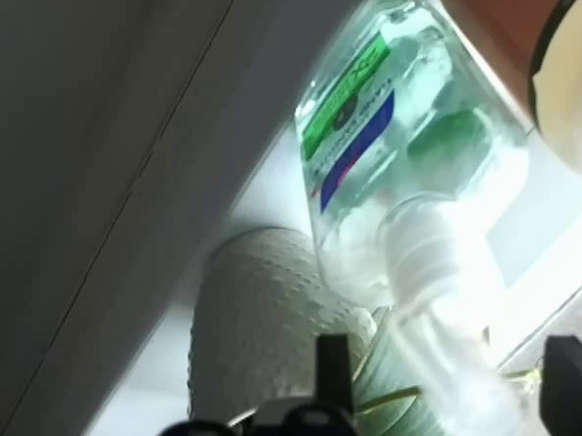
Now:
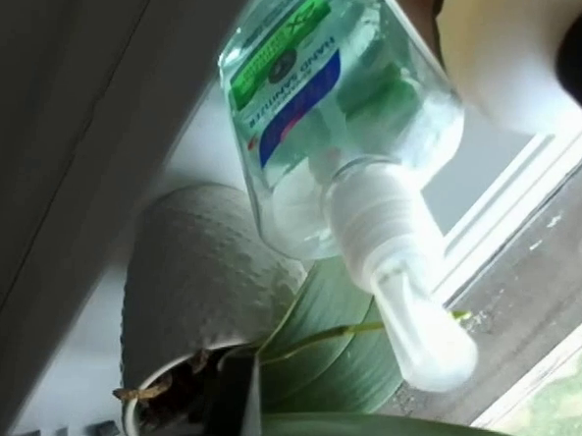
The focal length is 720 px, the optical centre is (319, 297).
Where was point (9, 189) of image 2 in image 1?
[64, 222]
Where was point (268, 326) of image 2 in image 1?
hidden
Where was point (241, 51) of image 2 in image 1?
[315, 102]
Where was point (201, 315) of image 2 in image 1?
[273, 365]
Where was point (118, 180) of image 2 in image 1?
[180, 220]
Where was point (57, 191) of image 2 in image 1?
[113, 227]
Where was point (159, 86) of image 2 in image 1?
[224, 129]
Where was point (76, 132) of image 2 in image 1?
[134, 169]
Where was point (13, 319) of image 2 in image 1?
[65, 351]
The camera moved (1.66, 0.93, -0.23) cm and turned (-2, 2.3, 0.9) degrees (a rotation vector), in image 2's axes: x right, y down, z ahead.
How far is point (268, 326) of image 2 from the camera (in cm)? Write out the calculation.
Match in image 1: hidden, so can't triangulate
Depth ≈ 26.0 cm
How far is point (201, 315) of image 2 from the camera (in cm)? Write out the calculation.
Match in image 1: (273, 365)
Lens distortion: small
Corrected for the turn = (273, 365) rotated by (2, -2.3, -0.9) degrees = (245, 341)
Shift in x = 245 - 201 = 44 px
Pixels from centre = 245 - 319 = -74 px
Depth = (focal length * move right - pixels from centre * move ahead) / shift = (720 * 1.66 - (-74) * (-0.23)) / 44 = (1195.2 - 17.02) / 44 = 1178.18 / 44 = 26.8 cm
